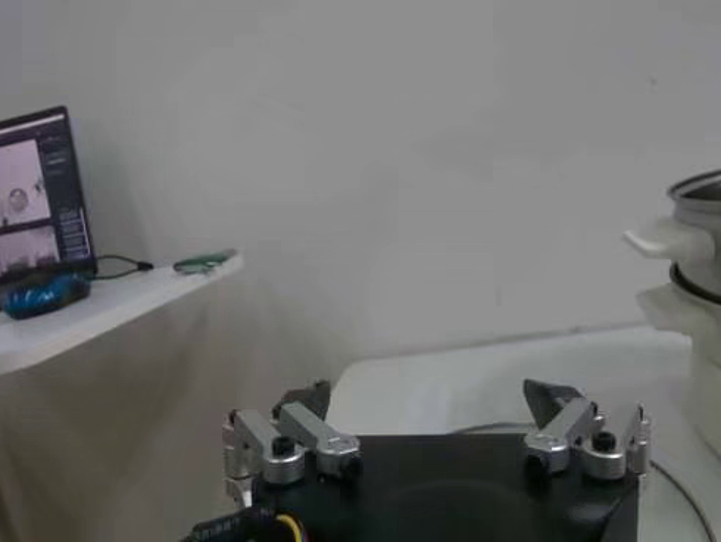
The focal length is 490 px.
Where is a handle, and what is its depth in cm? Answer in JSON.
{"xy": [668, 239], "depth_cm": 35.7}
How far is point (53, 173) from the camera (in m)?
0.701
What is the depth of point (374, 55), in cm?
66.6
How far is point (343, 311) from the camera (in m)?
0.763
